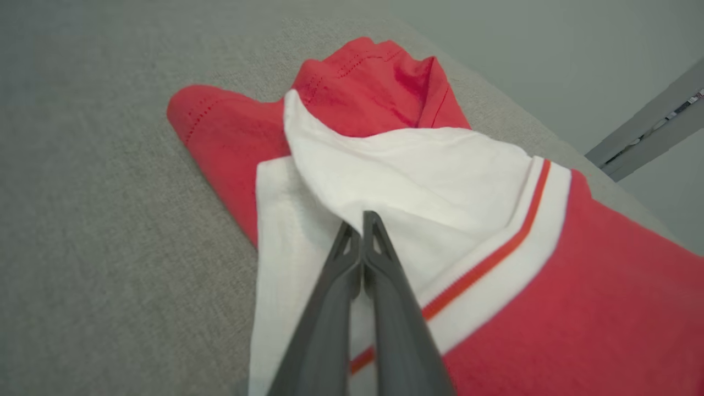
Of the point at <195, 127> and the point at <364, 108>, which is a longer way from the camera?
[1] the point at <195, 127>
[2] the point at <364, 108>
2
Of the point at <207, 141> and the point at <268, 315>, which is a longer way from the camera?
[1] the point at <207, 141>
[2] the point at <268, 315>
1
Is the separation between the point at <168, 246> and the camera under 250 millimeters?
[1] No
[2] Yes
2
